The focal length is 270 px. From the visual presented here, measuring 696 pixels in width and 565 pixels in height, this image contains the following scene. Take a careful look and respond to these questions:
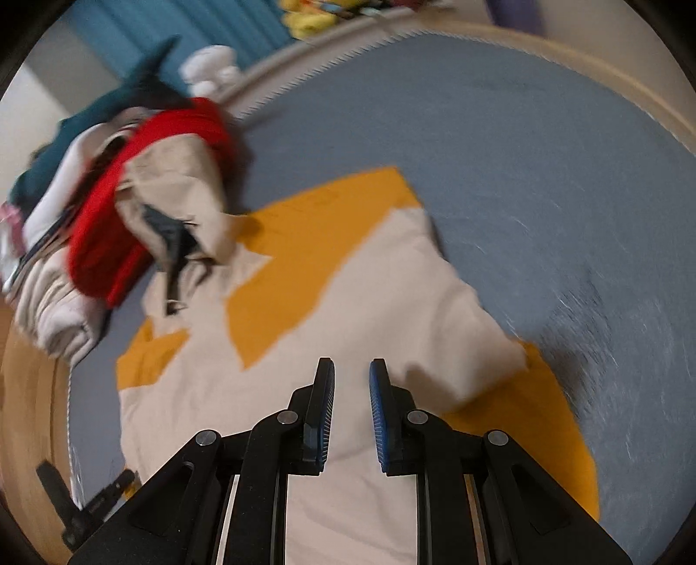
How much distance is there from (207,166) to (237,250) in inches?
7.64

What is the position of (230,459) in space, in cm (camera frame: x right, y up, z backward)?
(-3.5, -4.8, -6.2)

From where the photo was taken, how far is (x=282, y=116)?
0.579 metres

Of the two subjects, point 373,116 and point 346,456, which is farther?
point 373,116

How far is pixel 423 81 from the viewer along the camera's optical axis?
390mm

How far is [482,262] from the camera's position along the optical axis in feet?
0.662

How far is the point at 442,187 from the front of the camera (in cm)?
25.4

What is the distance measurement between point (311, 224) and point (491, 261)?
19.3 cm

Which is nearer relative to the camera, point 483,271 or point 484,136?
point 483,271

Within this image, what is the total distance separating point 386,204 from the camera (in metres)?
0.255

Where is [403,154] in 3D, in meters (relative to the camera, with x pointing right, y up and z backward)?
(0.068, 0.177, -0.303)

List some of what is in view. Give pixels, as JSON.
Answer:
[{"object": "jacket", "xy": [348, 313]}]

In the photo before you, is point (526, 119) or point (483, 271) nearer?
point (483, 271)

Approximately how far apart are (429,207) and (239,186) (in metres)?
0.391

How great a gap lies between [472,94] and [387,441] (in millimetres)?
486

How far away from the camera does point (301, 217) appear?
307mm

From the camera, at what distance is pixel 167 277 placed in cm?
34.7

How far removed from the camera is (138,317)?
46.3 cm
